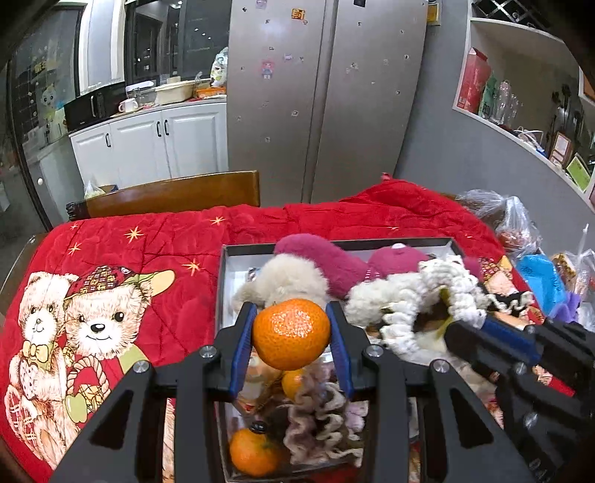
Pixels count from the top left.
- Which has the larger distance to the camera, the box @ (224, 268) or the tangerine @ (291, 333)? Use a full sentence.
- In terms of distance to the camera, between the box @ (224, 268) and the tangerine @ (291, 333) the larger belongs to the box.
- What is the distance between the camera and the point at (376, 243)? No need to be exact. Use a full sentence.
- In camera coordinates, the point at (376, 243) has a depth of 25 cm.
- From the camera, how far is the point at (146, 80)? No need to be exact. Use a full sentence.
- The point at (146, 80) sits 118 cm from the camera.
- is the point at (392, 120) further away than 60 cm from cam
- Yes.
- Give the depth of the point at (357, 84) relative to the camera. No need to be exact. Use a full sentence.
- The distance between the lens and the point at (357, 84) is 81 cm.
